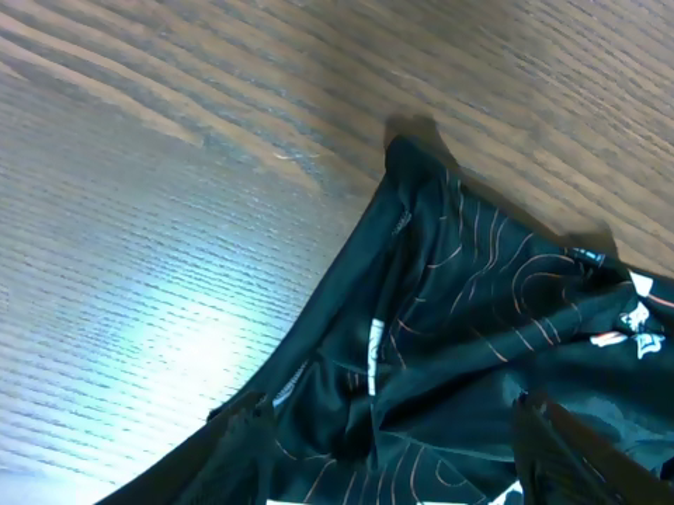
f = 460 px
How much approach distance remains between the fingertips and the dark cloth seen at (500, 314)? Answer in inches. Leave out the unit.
5.2
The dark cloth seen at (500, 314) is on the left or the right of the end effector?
right
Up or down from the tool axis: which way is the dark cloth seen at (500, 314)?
down
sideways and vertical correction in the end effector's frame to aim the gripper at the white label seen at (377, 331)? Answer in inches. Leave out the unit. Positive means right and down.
(-0.3, 2.6)
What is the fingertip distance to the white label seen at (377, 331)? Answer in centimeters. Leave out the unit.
13.7
